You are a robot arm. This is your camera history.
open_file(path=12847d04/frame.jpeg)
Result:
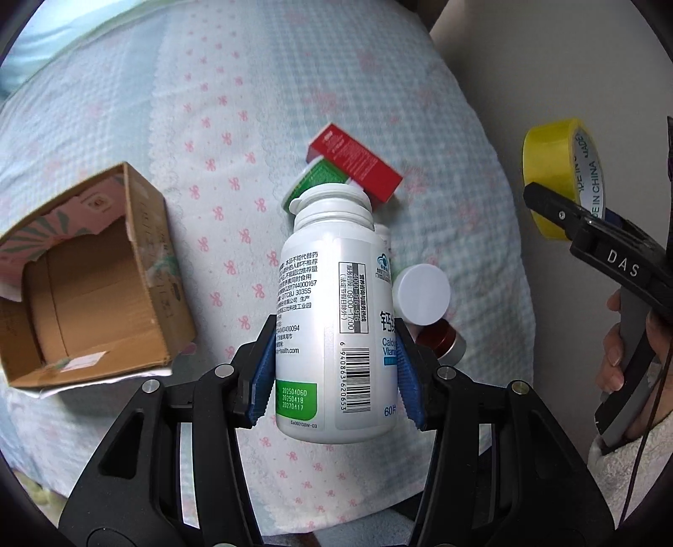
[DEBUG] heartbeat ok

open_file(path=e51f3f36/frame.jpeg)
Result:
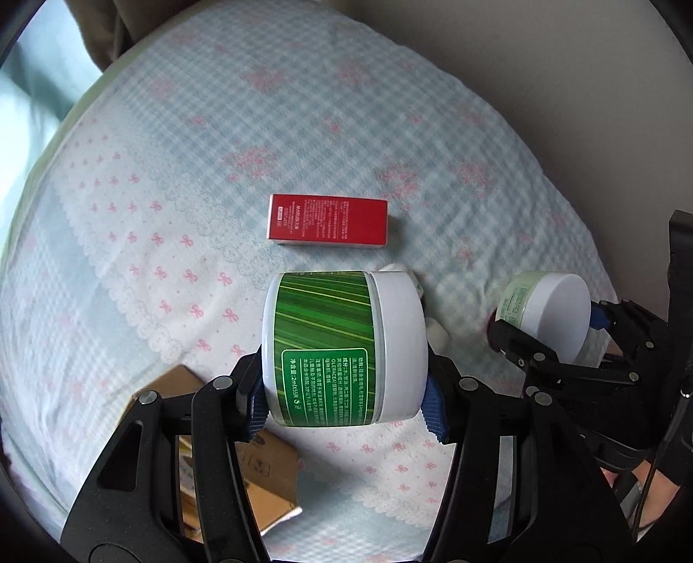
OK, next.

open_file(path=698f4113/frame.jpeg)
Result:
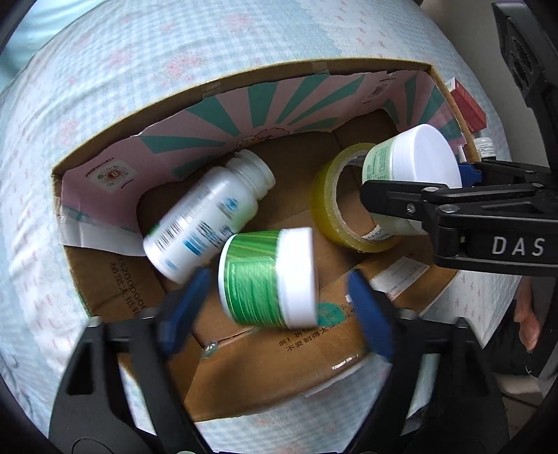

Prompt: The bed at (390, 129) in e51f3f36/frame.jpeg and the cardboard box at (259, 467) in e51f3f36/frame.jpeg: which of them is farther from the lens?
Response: It's the bed.

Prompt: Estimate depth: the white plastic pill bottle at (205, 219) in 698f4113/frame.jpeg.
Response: I'd estimate 13.4 centimetres.

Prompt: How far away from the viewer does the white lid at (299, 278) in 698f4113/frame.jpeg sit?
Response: 11.9 centimetres or so.

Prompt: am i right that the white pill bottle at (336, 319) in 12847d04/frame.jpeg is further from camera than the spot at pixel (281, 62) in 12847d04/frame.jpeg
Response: No

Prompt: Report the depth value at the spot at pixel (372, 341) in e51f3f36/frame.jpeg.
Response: Somewhere near 8.4 centimetres.

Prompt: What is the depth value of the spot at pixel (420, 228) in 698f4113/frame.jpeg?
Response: The spot at pixel (420, 228) in 698f4113/frame.jpeg sits about 10.0 centimetres away.

